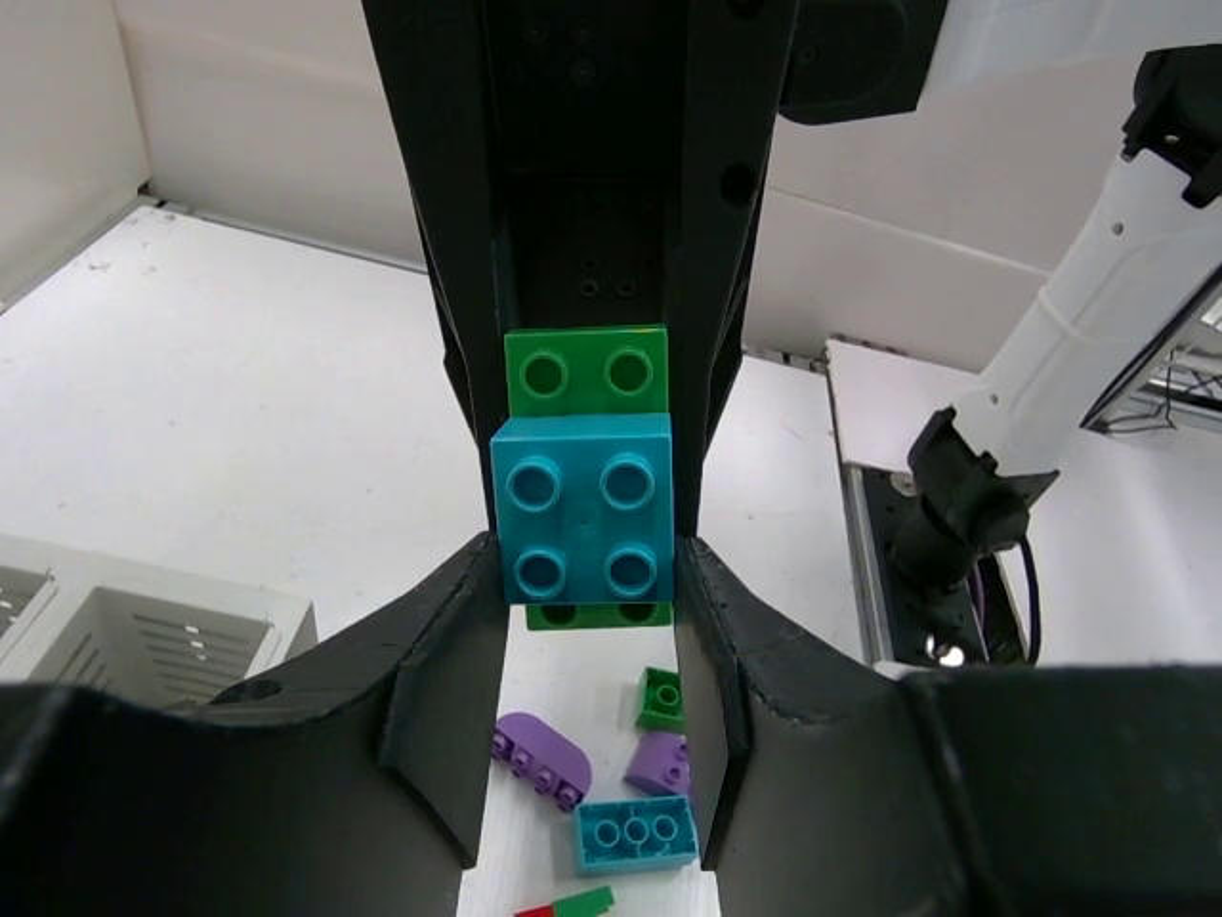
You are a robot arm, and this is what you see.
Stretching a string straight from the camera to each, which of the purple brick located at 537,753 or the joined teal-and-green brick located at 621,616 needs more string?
the purple brick
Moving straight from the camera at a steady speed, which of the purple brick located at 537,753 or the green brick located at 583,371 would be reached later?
the purple brick
